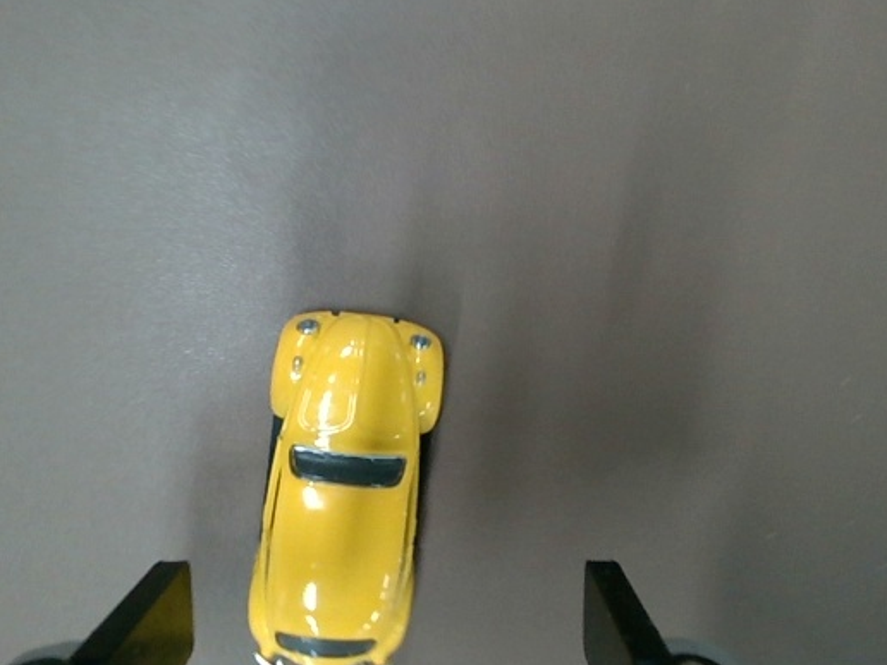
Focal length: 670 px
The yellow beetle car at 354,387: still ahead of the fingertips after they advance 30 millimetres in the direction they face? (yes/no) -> no
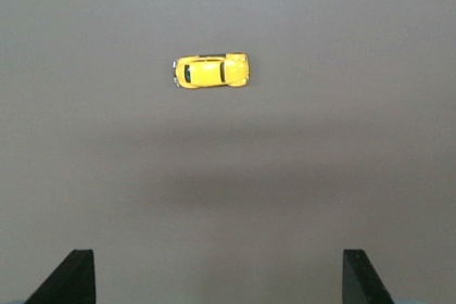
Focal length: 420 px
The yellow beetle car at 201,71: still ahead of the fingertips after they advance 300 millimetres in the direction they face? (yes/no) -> yes
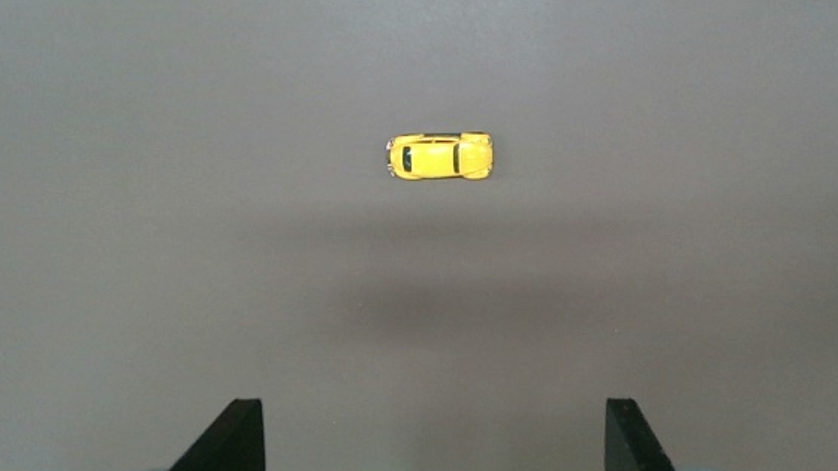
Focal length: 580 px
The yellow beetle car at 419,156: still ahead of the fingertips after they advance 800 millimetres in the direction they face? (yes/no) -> no
